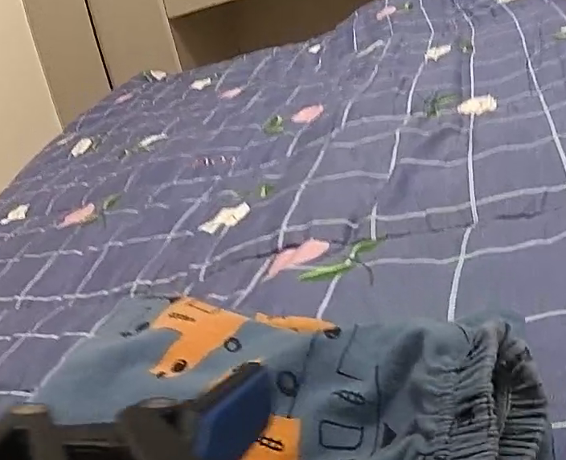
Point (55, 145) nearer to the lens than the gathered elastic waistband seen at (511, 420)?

No

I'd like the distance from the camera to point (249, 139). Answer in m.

0.699 m

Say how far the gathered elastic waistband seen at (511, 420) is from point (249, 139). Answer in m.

0.572 m

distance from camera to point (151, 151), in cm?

77.0 cm

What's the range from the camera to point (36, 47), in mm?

1936 mm

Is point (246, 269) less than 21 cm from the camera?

No

